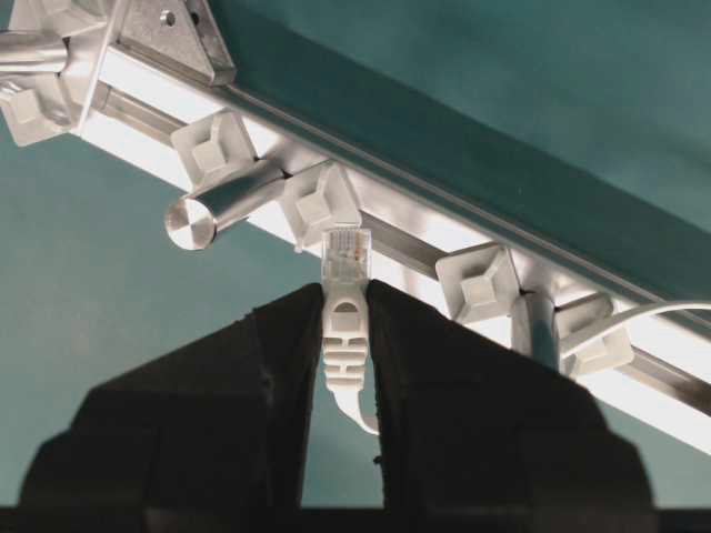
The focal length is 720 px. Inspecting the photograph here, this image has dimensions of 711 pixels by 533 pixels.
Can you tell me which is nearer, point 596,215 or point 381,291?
point 381,291

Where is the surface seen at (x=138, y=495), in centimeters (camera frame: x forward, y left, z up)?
(6.8, 2.0, -2.1)

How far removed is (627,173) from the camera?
0.682 feet

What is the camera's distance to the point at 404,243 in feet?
0.66

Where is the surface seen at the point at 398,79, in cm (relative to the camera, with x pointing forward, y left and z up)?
(21.6, -1.4, 5.9)

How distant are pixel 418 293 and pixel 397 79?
0.07 meters

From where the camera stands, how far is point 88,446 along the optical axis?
74 millimetres

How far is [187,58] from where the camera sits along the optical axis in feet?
0.65

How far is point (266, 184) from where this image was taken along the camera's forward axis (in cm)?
18.4

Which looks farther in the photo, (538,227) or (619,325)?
(538,227)

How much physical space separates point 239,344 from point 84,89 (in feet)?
0.42

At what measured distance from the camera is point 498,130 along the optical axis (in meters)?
0.21

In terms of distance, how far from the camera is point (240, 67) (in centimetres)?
22.4

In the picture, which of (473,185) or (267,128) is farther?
(473,185)

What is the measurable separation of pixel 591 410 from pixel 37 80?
6.84 inches

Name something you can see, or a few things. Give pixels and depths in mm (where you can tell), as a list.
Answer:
- cable (346, 355)
- pins (348, 241): 160 mm

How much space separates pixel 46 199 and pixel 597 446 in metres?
0.22

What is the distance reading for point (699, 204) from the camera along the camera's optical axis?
0.20 m
